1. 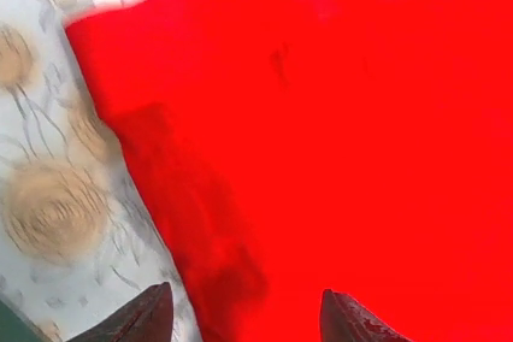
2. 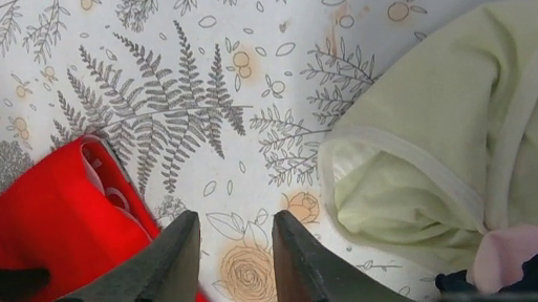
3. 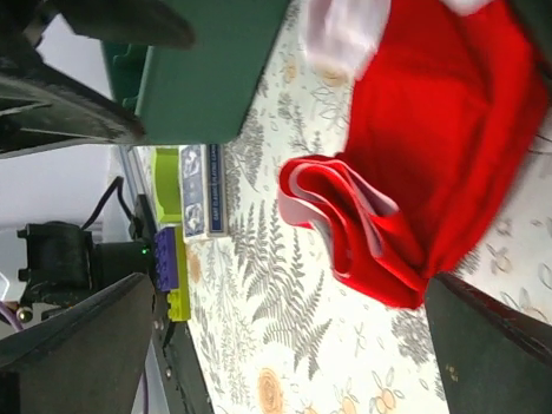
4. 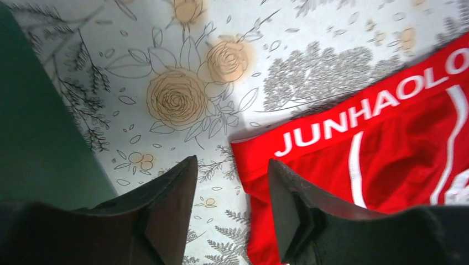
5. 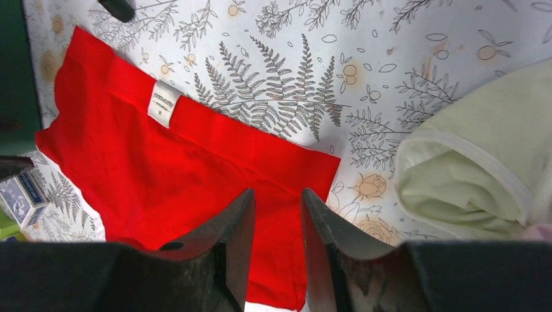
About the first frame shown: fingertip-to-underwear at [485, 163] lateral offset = 0.090 metres right
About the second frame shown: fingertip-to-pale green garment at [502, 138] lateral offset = 0.104 metres right
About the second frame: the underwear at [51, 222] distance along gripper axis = 0.084 metres
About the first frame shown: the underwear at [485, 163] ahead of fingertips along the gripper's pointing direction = 0.066 metres
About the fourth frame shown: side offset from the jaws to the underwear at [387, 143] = 0.140 metres right
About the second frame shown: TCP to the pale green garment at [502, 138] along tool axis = 0.038 metres
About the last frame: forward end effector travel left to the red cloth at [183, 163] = 0.087 metres
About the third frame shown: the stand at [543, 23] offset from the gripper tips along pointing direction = 0.036 metres
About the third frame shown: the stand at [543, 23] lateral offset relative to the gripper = 0.063 metres right
